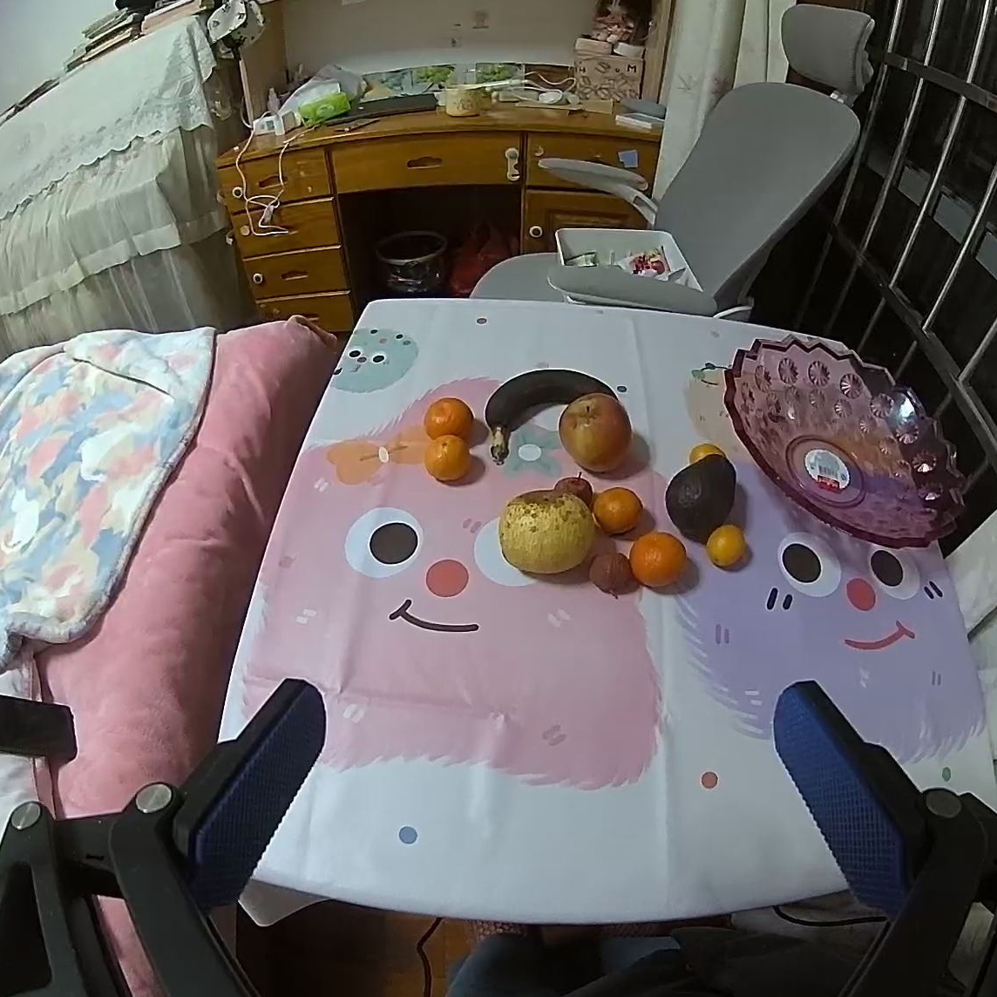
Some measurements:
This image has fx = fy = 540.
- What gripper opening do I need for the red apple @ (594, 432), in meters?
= 0.06
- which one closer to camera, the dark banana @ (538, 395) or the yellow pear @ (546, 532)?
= yellow pear
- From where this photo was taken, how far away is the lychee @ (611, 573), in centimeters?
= 41
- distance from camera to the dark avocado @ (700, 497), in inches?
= 17
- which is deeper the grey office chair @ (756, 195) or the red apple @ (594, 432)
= grey office chair
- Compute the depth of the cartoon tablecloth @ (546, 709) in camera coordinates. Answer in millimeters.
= 367
